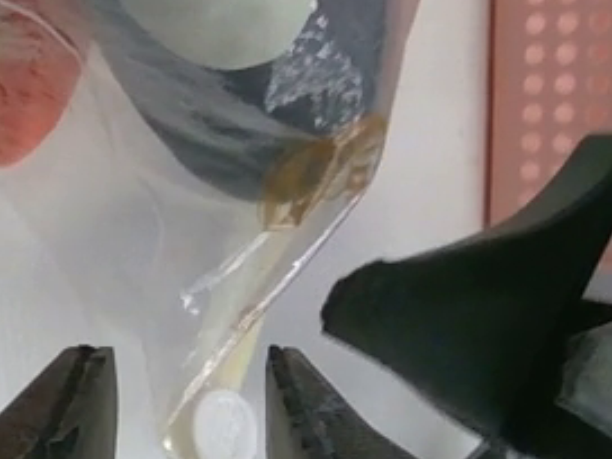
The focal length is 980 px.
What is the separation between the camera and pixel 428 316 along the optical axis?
0.863ft

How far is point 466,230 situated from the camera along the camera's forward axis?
0.52 metres

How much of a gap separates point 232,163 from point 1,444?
0.07 m

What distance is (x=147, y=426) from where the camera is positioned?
28.0 cm

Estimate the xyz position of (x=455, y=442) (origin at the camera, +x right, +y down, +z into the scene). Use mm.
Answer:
(78, 116, 533)

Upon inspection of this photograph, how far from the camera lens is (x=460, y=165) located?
50.4 centimetres

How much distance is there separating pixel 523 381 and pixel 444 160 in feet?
0.73

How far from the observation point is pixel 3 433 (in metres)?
0.10

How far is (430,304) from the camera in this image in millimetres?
263

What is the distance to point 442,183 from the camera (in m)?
0.48

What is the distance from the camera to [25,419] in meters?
0.10

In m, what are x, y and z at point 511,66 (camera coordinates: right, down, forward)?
(0.105, -0.084, 0.524)

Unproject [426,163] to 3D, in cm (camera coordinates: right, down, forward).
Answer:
(5.3, -3.0, 46.3)

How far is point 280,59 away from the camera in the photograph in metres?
0.13
